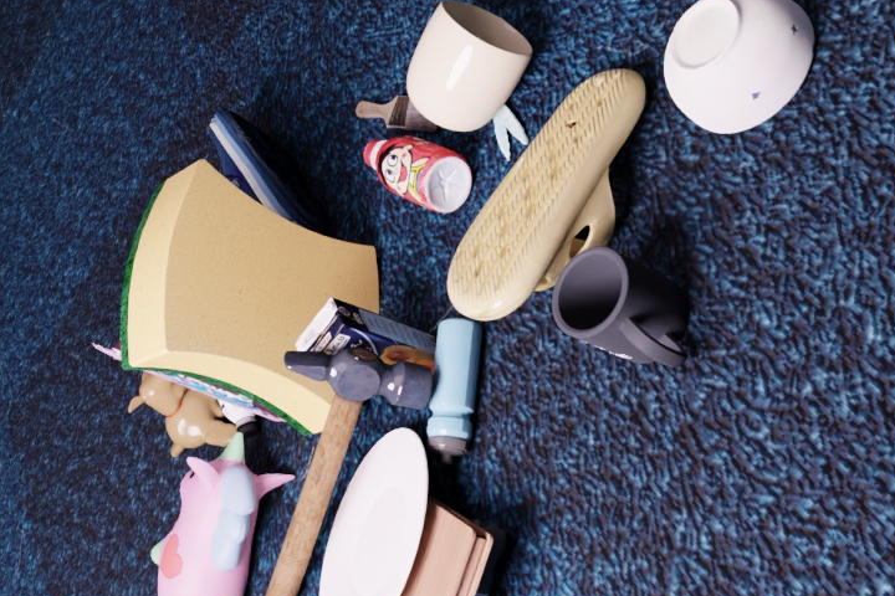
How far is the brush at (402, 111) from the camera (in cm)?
122.1
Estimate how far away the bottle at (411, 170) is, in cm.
113.5
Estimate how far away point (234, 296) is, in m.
1.067
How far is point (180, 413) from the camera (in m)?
1.266
